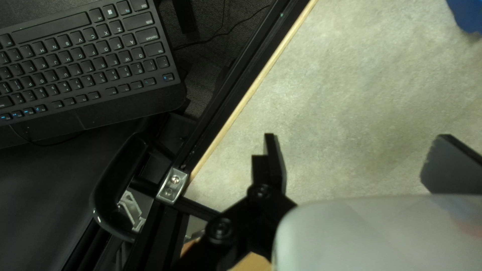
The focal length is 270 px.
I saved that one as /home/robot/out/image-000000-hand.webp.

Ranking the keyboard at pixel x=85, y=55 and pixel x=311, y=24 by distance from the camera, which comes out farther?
the keyboard at pixel x=85, y=55

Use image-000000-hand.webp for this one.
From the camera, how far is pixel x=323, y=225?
about 74 millimetres

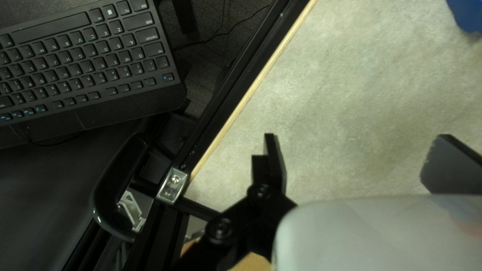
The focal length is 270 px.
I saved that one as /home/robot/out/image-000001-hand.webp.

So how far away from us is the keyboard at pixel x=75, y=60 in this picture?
about 374 millimetres

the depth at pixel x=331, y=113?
about 244 millimetres

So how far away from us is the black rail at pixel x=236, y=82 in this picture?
about 234 millimetres

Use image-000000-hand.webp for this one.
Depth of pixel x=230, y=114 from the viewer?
about 247 millimetres

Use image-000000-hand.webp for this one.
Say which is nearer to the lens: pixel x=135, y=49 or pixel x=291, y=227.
pixel x=291, y=227

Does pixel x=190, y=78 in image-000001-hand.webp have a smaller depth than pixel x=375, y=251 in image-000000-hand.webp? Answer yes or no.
no

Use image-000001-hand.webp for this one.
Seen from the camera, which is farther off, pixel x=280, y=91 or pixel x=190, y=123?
pixel x=190, y=123

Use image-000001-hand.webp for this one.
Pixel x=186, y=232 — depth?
about 259 millimetres

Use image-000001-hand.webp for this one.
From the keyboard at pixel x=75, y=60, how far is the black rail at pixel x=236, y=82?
about 272 millimetres

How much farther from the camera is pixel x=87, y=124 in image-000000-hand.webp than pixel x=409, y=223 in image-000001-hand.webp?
368 millimetres

